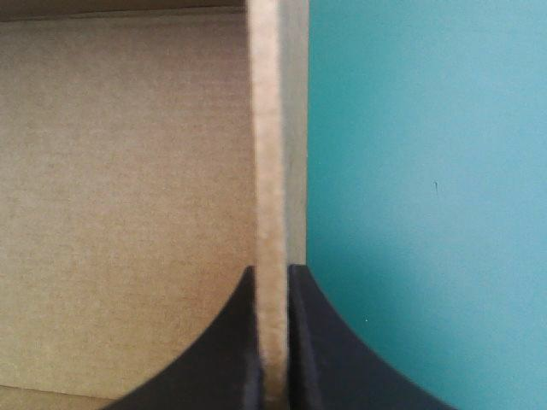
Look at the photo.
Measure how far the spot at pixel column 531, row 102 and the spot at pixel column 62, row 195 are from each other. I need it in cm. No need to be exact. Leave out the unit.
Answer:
38
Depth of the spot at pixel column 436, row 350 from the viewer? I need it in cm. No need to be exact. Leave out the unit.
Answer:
34
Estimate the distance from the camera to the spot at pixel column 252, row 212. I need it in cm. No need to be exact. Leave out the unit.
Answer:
18
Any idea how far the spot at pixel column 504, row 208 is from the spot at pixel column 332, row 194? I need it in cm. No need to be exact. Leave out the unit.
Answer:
15
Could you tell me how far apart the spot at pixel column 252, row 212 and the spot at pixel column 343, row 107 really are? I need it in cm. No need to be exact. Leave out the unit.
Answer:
28
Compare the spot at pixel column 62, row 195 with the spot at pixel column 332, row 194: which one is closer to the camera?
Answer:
spot at pixel column 62, row 195
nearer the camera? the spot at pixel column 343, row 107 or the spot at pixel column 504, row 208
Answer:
spot at pixel column 504, row 208
